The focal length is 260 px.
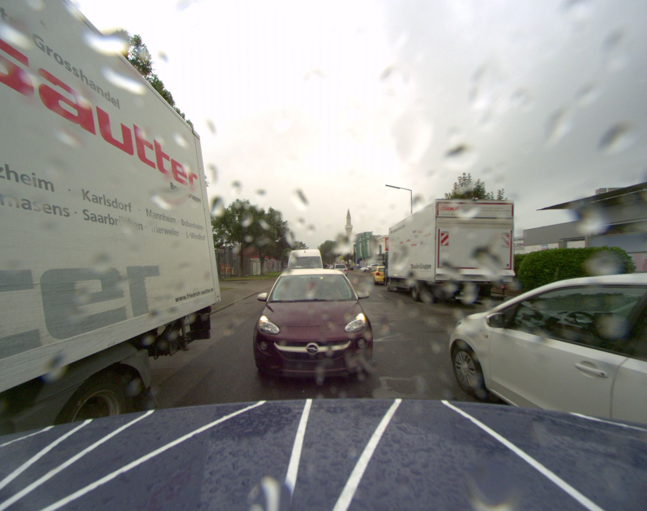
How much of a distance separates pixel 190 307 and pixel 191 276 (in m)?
0.42

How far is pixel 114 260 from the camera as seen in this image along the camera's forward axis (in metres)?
2.15

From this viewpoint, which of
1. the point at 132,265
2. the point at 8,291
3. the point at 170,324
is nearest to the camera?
the point at 8,291

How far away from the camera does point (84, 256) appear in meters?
1.87

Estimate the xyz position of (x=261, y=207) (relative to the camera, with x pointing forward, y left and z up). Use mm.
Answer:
(31026, 7398, 5575)

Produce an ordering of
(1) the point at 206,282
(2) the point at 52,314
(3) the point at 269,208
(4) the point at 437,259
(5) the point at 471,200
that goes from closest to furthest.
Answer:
(2) the point at 52,314
(1) the point at 206,282
(4) the point at 437,259
(5) the point at 471,200
(3) the point at 269,208

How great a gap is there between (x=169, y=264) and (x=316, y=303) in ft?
9.47

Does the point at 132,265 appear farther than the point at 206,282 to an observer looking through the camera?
No

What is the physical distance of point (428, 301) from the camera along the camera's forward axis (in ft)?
34.8

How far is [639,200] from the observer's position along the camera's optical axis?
47.4 ft

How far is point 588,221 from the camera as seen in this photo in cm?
1691

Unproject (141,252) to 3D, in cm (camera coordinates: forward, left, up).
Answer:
(253, 181, 2)

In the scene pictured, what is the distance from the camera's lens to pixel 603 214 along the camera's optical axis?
16.1 meters

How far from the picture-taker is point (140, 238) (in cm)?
253

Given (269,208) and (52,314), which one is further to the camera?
(269,208)

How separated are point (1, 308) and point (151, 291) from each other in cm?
128

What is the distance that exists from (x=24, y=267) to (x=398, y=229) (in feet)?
42.6

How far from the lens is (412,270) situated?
11093 mm

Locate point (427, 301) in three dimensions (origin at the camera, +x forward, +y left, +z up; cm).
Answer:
(1066, -413, -183)

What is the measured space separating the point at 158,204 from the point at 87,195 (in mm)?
916

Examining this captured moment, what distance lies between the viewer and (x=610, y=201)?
1559 centimetres

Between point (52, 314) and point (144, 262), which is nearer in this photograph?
point (52, 314)

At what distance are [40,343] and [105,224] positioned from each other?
1017 millimetres
